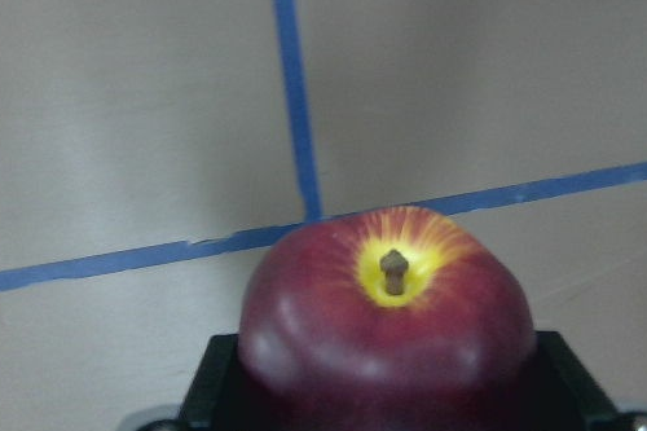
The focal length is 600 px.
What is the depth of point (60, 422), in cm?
30.8
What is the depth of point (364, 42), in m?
0.283
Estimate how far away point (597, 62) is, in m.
0.295
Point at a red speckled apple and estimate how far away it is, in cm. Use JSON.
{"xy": [386, 339], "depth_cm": 12.7}
